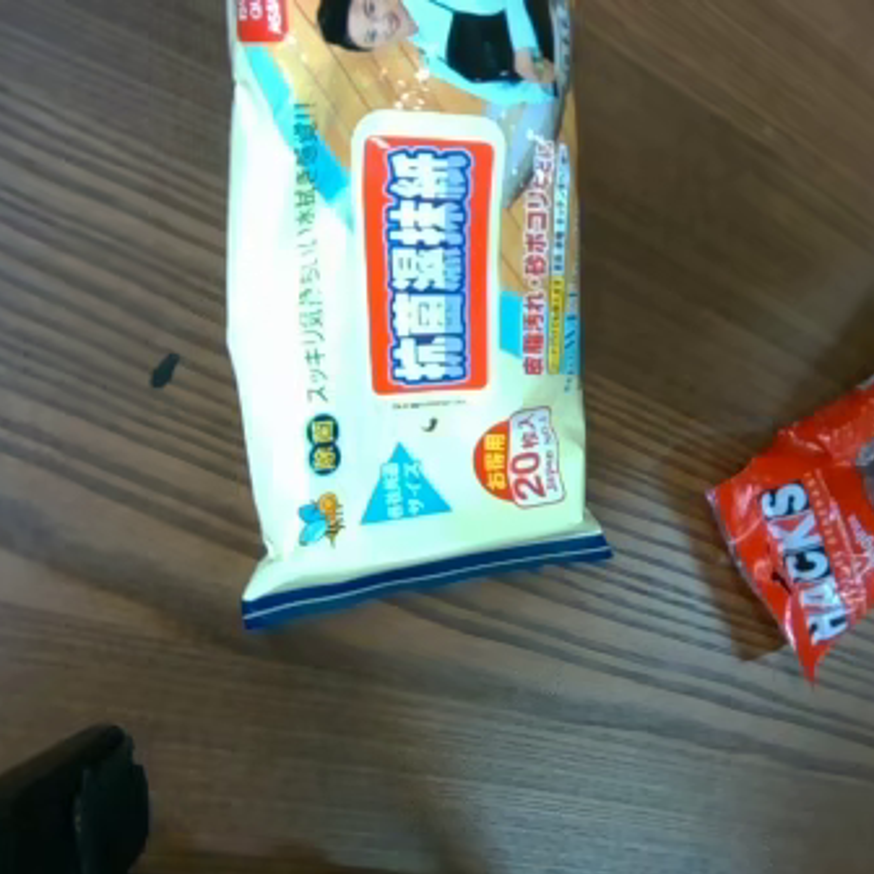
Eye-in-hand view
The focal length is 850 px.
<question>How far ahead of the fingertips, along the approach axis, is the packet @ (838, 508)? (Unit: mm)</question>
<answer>about 261 mm</answer>
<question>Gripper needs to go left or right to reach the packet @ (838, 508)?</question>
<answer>right</answer>
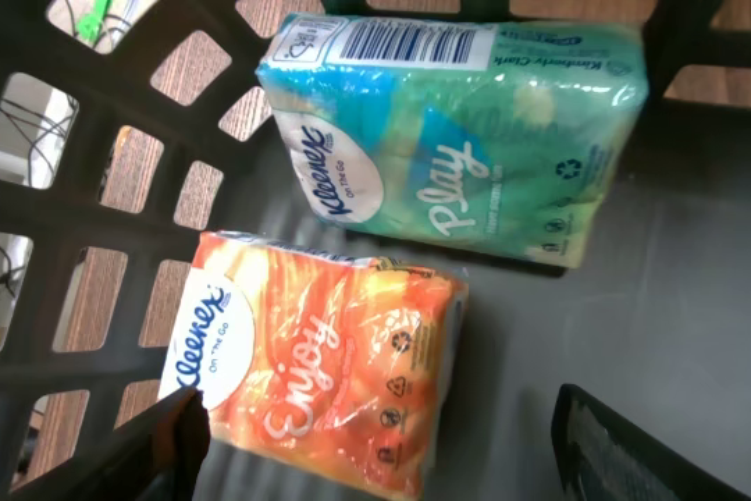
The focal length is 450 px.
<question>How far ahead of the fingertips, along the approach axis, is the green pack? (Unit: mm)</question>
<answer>about 18 mm</answer>
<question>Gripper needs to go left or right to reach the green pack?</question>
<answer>right</answer>
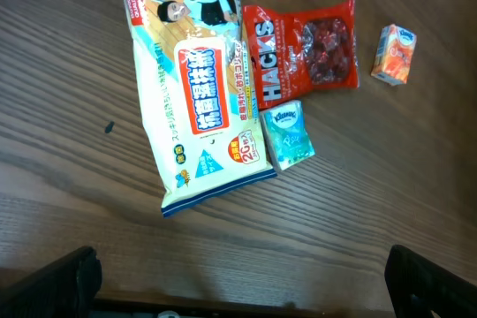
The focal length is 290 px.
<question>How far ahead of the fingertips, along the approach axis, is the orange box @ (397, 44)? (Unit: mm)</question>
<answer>about 372 mm</answer>
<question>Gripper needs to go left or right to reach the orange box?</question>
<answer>right</answer>
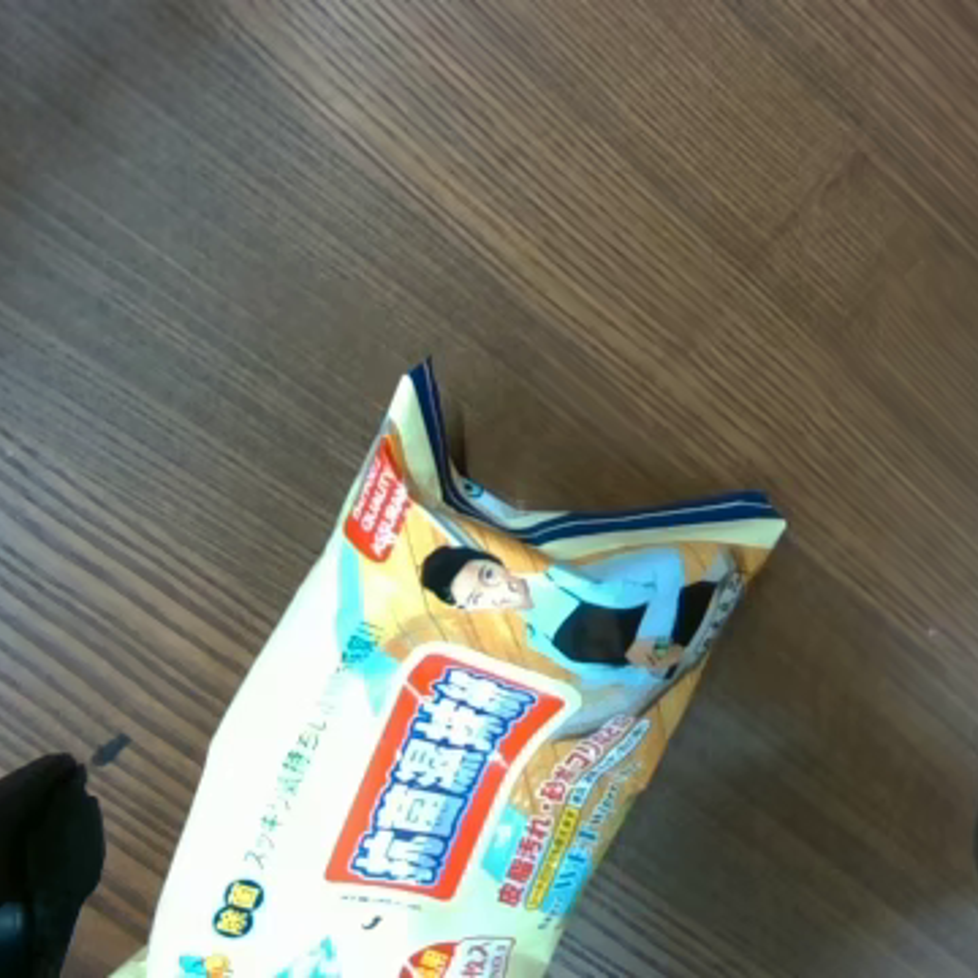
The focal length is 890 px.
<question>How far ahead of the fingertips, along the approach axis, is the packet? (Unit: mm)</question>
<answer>about 124 mm</answer>
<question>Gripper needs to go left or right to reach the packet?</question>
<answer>left</answer>
